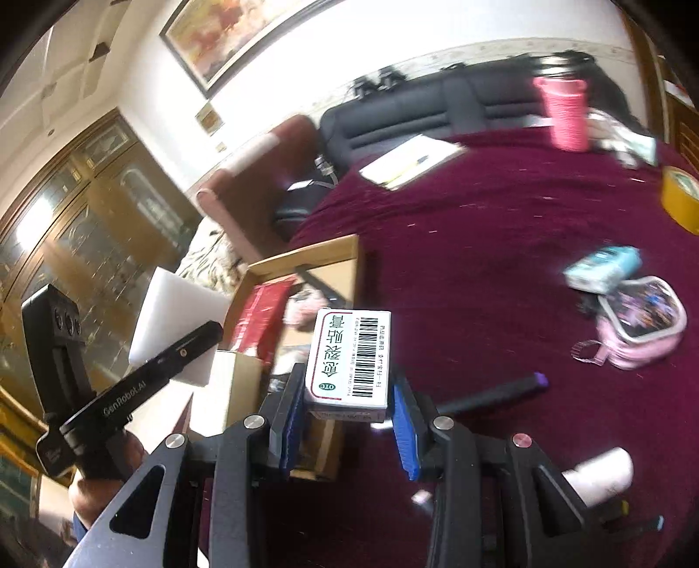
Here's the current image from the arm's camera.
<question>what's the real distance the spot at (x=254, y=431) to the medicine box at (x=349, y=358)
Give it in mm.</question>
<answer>approx. 50mm</answer>
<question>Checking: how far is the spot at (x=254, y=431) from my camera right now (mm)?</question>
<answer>approx. 71mm</answer>
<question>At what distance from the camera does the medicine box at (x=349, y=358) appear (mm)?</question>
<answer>approx. 108mm</answer>
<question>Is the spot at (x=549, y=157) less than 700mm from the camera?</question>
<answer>yes</answer>
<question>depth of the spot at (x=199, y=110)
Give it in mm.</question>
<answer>approx. 1742mm</answer>
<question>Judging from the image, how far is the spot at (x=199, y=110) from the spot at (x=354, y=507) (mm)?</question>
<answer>approx. 2835mm</answer>
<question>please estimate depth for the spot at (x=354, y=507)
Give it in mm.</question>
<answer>approx. 183mm</answer>
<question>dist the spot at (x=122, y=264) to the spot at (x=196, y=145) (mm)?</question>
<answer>approx. 1504mm</answer>
